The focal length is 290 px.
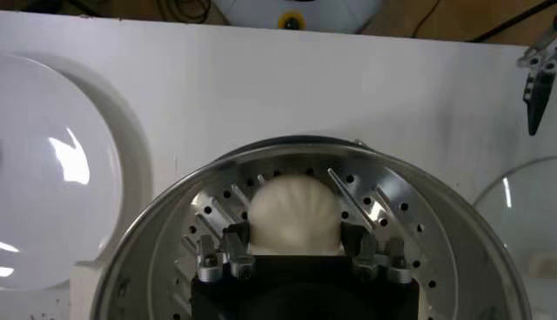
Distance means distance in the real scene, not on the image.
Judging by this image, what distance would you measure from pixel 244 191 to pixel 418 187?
0.14 meters

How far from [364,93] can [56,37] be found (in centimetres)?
41.7

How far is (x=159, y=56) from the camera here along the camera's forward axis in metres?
0.38

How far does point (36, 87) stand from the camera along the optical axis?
374 mm

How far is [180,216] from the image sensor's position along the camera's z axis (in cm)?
24.8

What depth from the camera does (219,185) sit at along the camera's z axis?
246 mm

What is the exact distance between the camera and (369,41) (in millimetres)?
379

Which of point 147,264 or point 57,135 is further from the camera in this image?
point 57,135

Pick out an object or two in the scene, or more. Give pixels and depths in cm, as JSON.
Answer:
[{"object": "baozi", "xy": [294, 209], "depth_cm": 23.3}, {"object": "perforated floor", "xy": [409, 217], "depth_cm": 24.6}]

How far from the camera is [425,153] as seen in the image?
1.293 ft

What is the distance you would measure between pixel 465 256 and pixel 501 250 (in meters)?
0.05

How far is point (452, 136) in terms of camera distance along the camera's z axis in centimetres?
39.1

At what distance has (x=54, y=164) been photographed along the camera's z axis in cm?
39.5

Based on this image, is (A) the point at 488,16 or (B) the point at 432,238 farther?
(A) the point at 488,16

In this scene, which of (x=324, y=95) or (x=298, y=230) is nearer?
(x=298, y=230)

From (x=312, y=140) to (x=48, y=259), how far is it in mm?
447

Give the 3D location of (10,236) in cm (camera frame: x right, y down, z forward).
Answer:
(-38.9, 10.5, 41.0)

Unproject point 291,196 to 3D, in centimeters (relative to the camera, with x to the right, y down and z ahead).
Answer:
(0.8, 2.7, 23.6)
